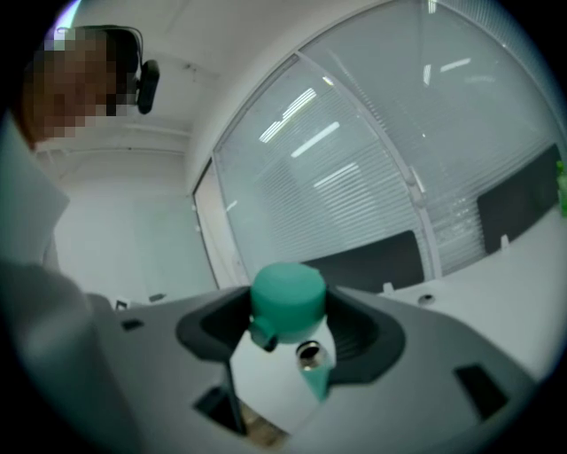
From where this photo was taken, how far away is the teal lid at pixel (288, 297)? (in centimetres)
=> 9.0
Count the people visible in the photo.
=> There is one person.
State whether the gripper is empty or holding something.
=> Holding something
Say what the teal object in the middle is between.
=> The teal object is between the two black jaws of the gripper.
